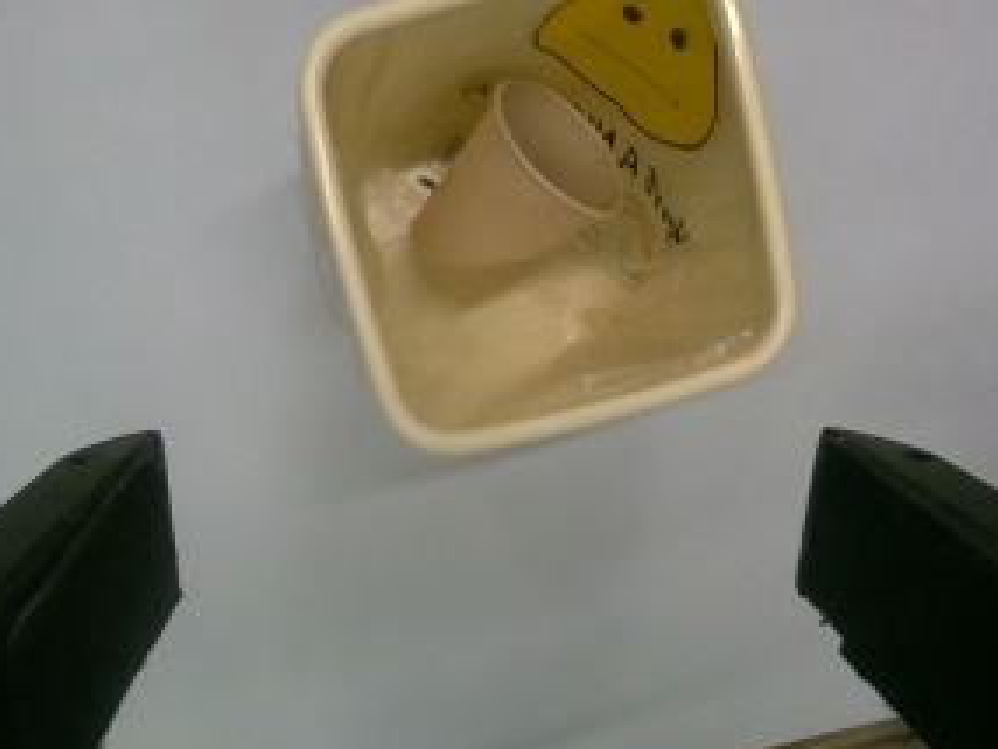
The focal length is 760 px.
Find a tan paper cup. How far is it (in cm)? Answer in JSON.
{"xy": [530, 187], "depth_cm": 30.4}
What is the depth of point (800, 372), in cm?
42.7
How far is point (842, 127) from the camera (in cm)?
41.1
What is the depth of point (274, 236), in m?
0.393
